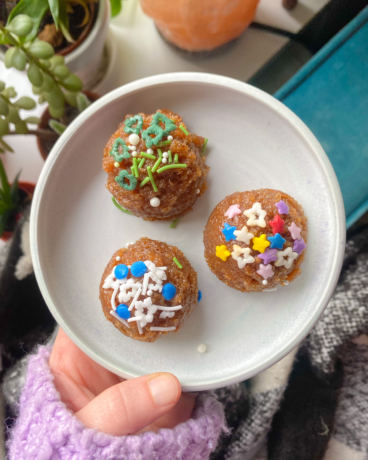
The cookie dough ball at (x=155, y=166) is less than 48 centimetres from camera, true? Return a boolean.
true
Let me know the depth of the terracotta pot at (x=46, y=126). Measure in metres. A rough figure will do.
0.31 metres
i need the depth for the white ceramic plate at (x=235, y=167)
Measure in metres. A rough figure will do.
0.29 metres
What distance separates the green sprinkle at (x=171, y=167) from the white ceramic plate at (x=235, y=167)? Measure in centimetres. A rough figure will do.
5 centimetres
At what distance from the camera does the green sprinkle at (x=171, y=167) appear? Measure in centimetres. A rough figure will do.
25 centimetres
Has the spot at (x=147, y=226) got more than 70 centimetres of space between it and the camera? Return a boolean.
false
